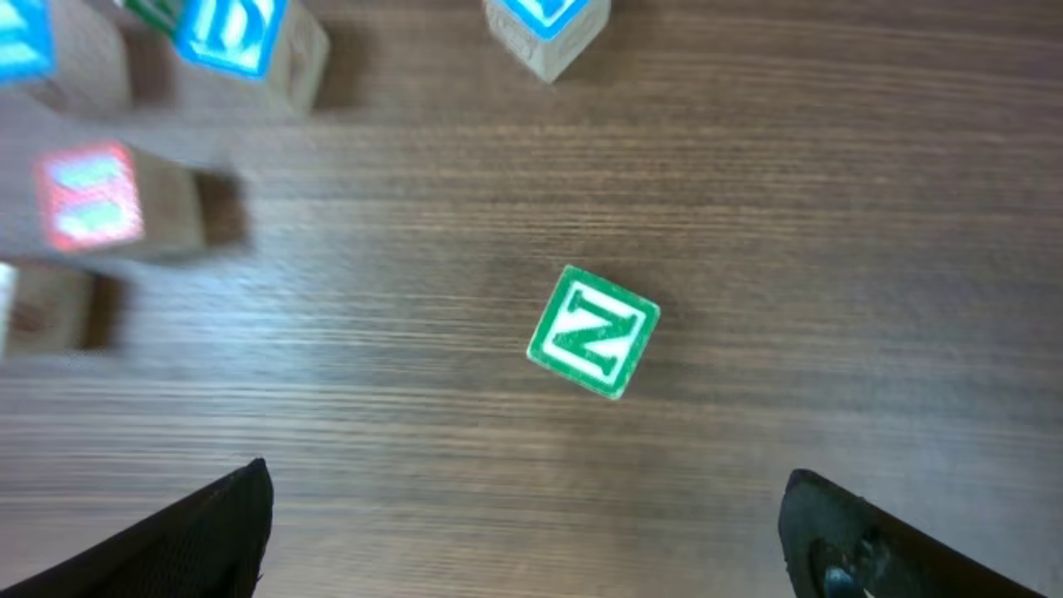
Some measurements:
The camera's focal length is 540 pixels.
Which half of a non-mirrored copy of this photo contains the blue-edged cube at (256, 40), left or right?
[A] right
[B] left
B
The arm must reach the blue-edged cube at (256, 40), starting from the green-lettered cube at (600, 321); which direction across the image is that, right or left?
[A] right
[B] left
B
